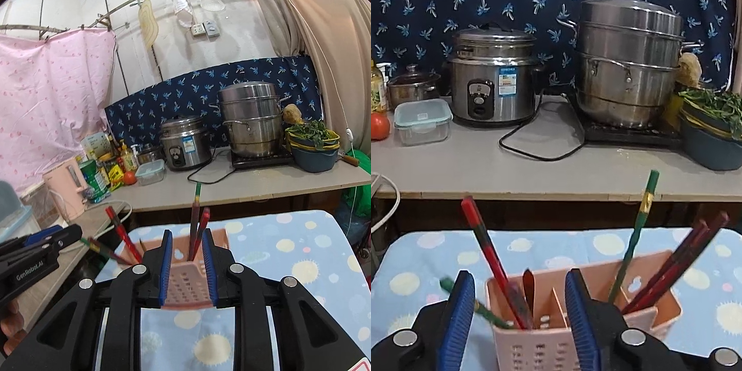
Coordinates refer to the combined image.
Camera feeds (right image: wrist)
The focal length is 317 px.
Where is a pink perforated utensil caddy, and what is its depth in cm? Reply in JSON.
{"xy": [544, 355], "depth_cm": 24.4}
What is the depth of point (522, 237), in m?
0.530
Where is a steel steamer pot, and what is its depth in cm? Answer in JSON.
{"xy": [628, 62], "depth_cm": 65.6}
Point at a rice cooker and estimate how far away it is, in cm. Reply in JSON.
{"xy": [495, 83], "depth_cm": 76.4}
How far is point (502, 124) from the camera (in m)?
0.833
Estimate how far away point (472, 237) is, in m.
0.532
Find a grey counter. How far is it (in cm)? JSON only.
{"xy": [569, 175], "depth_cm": 64.4}
